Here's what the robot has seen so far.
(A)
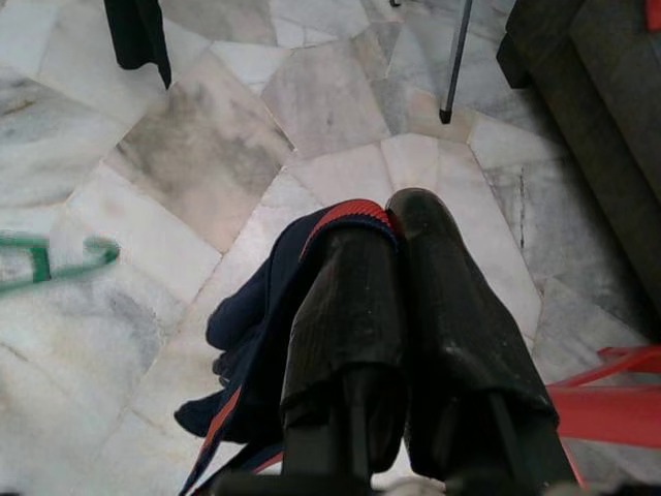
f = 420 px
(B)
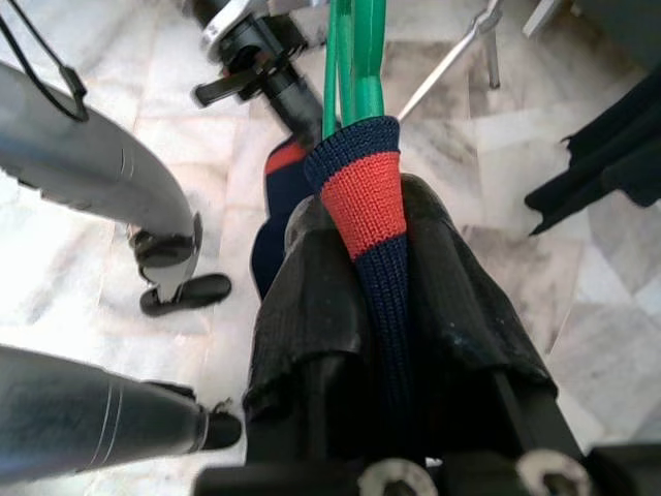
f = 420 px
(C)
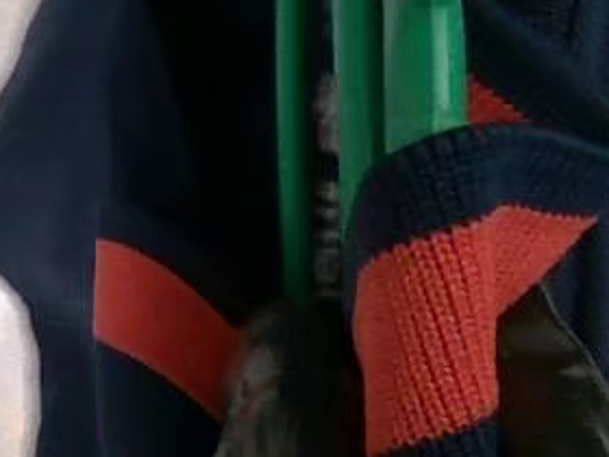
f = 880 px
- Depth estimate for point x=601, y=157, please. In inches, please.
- approx. 2.7 inches
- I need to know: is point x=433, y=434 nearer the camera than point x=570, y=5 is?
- yep
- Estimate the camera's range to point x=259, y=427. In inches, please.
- approx. 2.4 inches
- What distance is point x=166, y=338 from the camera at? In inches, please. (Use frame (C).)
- approx. 3.9 inches
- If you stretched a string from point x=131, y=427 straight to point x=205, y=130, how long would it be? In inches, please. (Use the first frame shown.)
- approx. 22.8 inches
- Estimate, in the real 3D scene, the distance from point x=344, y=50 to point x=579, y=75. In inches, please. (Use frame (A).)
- approx. 21.3 inches
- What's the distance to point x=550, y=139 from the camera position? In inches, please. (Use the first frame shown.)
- approx. 42.5 inches
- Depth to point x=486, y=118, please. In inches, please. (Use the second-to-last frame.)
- approx. 46.1 inches
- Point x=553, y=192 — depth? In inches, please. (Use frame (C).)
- approx. 2.6 inches
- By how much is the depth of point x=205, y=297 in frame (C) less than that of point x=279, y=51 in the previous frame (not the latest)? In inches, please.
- 7.1 inches
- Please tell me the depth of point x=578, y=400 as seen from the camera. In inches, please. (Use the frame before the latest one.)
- approx. 36.4 inches
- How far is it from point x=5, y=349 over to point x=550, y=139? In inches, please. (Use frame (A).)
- approx. 49.1 inches
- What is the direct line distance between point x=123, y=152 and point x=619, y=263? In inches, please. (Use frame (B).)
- approx. 45.0 inches
